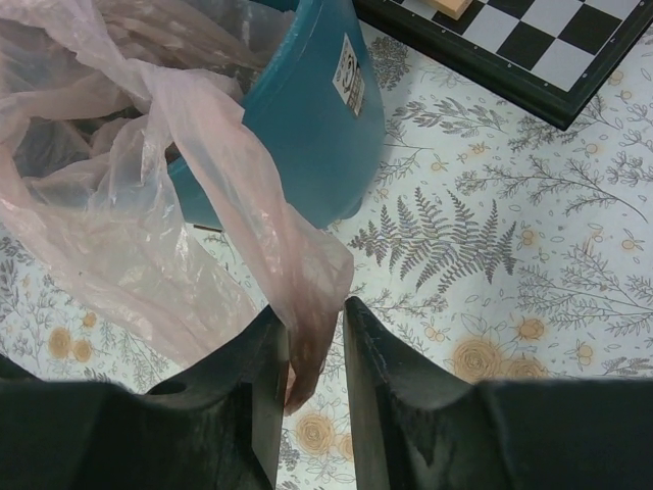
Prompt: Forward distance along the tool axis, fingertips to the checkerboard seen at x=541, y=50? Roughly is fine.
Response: 29 centimeters.

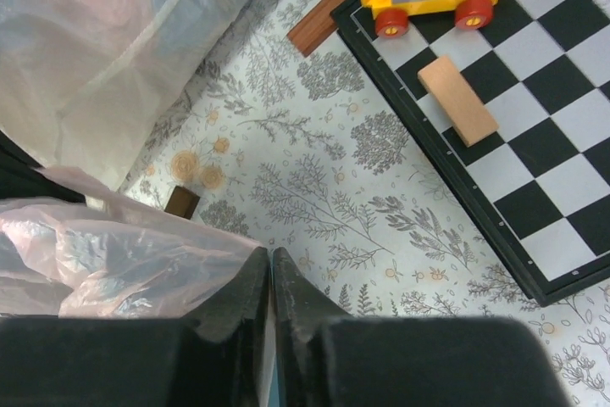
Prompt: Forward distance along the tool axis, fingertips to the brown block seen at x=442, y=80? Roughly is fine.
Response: 19 centimeters.

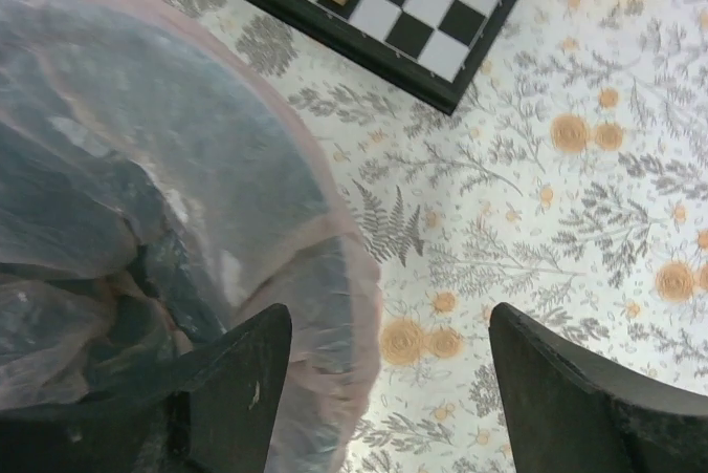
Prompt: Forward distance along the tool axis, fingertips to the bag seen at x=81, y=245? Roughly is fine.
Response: 10 centimeters.

